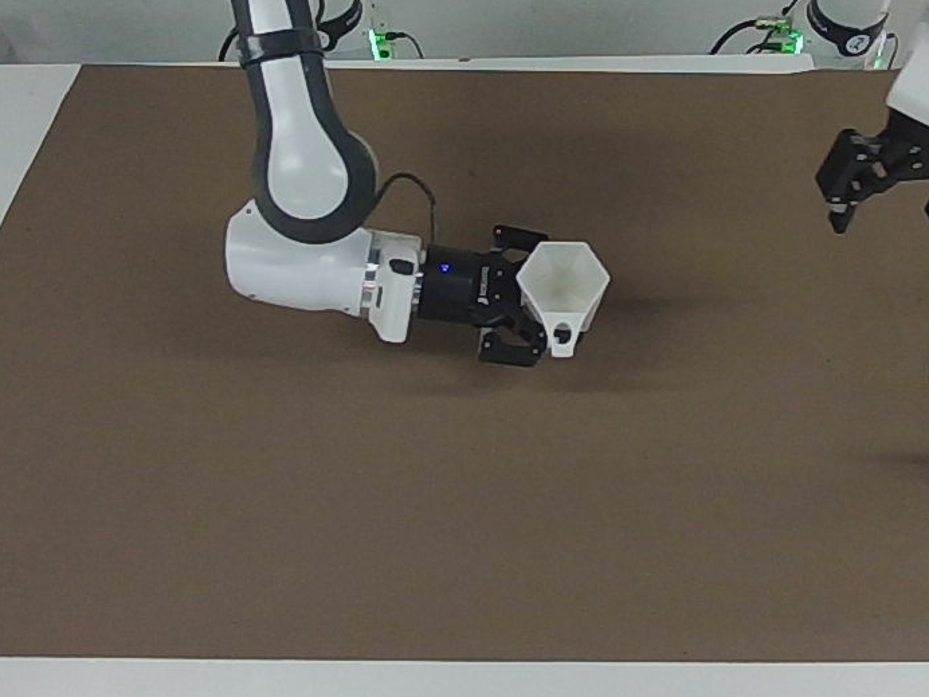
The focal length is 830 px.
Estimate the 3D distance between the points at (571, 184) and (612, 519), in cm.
44.6
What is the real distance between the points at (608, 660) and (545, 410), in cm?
25.9
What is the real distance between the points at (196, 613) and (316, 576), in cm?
11.4
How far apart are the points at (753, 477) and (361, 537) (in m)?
0.41
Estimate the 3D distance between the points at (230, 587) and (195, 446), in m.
0.16
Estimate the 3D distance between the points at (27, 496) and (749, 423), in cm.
77.0
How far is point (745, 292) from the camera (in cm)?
102.1
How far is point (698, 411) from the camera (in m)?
0.93
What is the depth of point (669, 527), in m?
0.85
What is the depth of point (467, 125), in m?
1.18
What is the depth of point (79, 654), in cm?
77.5
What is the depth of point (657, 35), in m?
2.01
